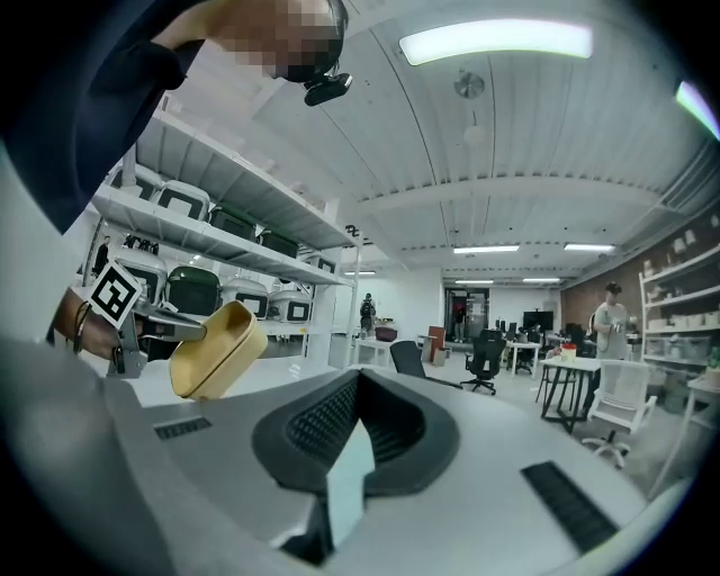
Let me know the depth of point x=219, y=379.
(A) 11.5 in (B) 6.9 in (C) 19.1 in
B
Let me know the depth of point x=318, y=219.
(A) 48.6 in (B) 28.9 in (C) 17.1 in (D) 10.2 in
A
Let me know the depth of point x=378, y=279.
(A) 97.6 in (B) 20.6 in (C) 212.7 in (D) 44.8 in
C
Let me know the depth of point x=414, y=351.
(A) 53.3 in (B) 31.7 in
A
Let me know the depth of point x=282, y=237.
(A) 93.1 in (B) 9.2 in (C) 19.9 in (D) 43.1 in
D
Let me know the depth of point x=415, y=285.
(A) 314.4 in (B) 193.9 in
B
